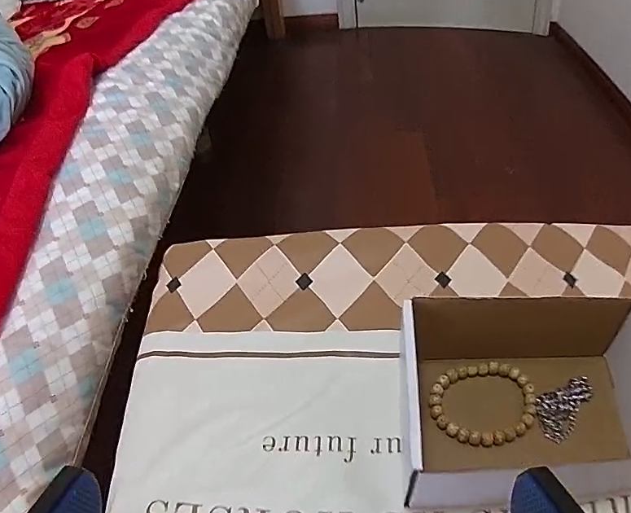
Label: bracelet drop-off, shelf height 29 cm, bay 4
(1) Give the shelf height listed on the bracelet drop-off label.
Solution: 29 cm
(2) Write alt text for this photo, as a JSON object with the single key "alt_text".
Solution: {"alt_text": "A beaded bracelet and a small patterned item in an open box on a cream and brown printed cloth, with a checked bed and a dark wooden floor beyond."}
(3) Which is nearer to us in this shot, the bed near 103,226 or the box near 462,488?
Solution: The box.
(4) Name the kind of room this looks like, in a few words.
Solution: A bedroom
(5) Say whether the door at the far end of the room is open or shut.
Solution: The door appears to be shut.
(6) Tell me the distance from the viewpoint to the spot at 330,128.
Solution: Roughly 145.3 cm.
